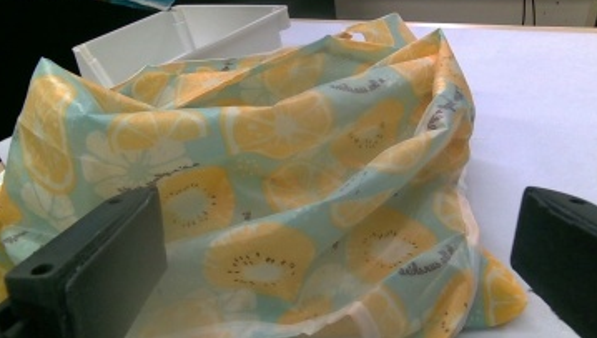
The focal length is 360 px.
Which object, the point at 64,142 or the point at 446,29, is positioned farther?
the point at 446,29

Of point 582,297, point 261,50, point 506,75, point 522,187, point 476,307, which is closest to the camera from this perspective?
point 582,297

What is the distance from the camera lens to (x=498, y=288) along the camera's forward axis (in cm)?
17.7

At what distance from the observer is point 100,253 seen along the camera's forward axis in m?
0.063

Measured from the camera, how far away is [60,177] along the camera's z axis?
0.144 meters

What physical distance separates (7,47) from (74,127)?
829 mm

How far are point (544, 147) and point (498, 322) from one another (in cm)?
15.3

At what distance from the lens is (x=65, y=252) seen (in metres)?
0.061

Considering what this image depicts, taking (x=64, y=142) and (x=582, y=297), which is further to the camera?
(x=64, y=142)

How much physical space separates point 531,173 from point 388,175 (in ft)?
0.520

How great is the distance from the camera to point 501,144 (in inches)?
11.06

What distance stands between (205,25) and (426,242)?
53.1cm

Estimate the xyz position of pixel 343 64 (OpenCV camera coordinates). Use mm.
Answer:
(35, -81, 279)

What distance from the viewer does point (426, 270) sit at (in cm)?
16.0

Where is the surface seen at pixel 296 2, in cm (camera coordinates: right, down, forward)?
(-0.5, -58.5, 127.6)

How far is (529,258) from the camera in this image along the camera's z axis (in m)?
0.082

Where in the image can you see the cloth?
[285, 200]

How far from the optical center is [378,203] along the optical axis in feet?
0.514
